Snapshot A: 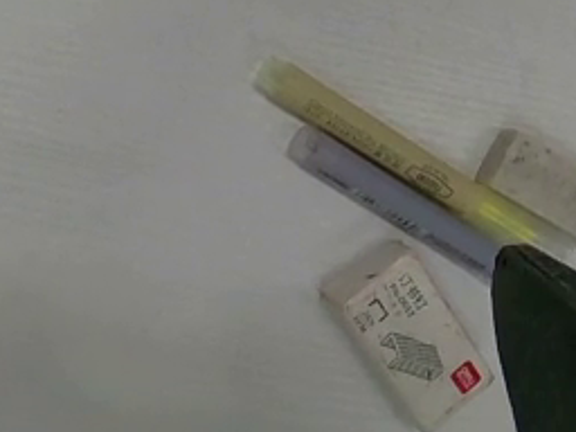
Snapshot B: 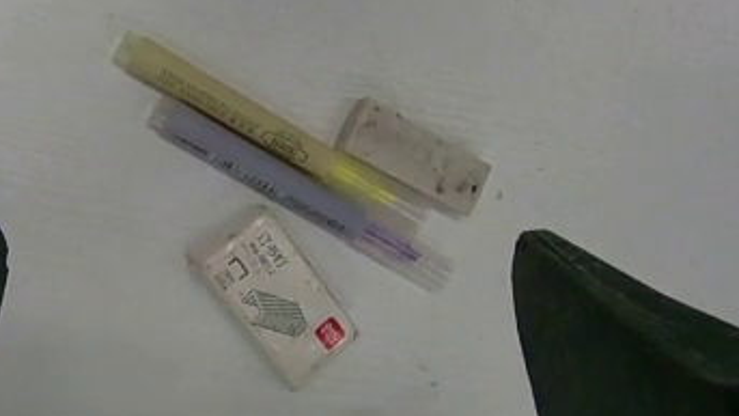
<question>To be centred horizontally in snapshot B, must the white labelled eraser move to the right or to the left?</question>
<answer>right</answer>
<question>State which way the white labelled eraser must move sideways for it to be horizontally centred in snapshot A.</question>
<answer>left</answer>
